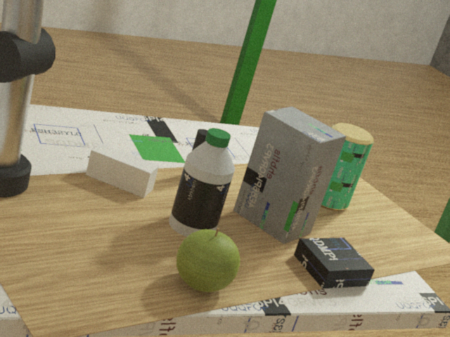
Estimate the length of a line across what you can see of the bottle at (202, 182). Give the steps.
Actual size: about 6.2 cm
Opposite edges: (181, 176), (228, 190)
Size in the image = sqrt((228 - 181)^2 + (190 - 176)^2) = 49 px
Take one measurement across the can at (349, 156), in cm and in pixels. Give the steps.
Actual size: about 13.1 cm
Opposite edges: (342, 210), (354, 125)
Size in the image = sqrt((354 - 342)^2 + (210 - 125)^2) = 86 px
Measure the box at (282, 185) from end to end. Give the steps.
Actual size: about 17.0 cm
Opposite edges: (265, 232), (308, 115)
Size in the image = sqrt((308 - 265)^2 + (232 - 115)^2) = 125 px
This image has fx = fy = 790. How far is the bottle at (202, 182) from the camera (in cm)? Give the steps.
Depth = focal length * actual size / size in the image = 790 * 6.2 / 49 = 100.0 cm
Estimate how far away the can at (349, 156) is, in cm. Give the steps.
Depth = focal length * actual size / size in the image = 790 * 13.1 / 86 = 120.3 cm
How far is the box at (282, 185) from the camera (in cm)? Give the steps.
Depth = focal length * actual size / size in the image = 790 * 17.0 / 125 = 107.4 cm
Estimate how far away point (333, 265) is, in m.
1.000
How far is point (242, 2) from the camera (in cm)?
400.6
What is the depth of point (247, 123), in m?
3.173
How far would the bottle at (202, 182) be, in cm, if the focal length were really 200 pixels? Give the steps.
Depth = focal length * actual size / size in the image = 200 * 6.2 / 49 = 25.3 cm
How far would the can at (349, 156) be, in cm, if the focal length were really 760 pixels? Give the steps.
Depth = focal length * actual size / size in the image = 760 * 13.1 / 86 = 115.8 cm
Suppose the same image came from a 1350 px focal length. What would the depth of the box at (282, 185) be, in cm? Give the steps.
Depth = focal length * actual size / size in the image = 1350 * 17.0 / 125 = 183.6 cm
